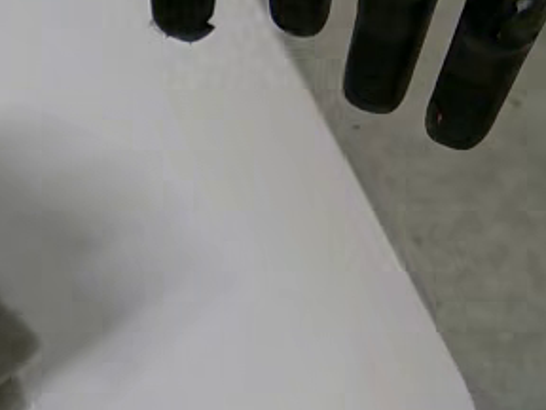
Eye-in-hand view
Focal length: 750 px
Quick one: point [539, 141] nearer the lens than point [99, 266]? Return JSON.
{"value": false}
Next, the distance between point [222, 359] and point [188, 266]. Answer in centimeters. Return JSON.
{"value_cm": 4.3}
From this vantage point, how far off is point [44, 209], in centimeters? Return JSON.
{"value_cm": 25.9}
Tell me the distance from the camera to point [526, 221]. Answer in centimeters. Return JSON.
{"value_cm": 56.6}
Which of point [188, 266] and point [423, 92] is at the front, depth-wise? Return JSON.
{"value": "point [188, 266]"}
What distance separates point [222, 359] from the camera, in centimeters? Return JSON.
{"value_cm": 31.2}
If you measured straight from point [423, 92] to point [539, 141] with a ruler, what would you get, in centimeters? Return JSON.
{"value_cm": 8.5}
Tell me the distance between point [44, 209] and point [99, 266]. Answer in centimeters. Return JSON.
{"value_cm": 2.9}
